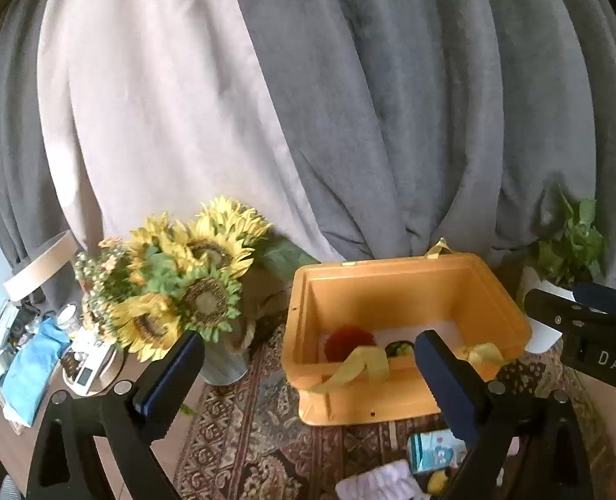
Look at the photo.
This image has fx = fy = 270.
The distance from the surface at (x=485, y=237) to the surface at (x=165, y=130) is 53.7 centimeters.
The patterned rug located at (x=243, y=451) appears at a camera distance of 27.4 centimeters.
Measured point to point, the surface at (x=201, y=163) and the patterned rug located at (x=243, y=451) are 42.2 centimeters apart.
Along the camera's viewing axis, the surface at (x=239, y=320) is 34.0 centimeters out.
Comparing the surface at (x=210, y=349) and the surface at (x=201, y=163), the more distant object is the surface at (x=201, y=163).
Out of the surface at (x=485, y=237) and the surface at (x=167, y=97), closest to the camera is the surface at (x=167, y=97).
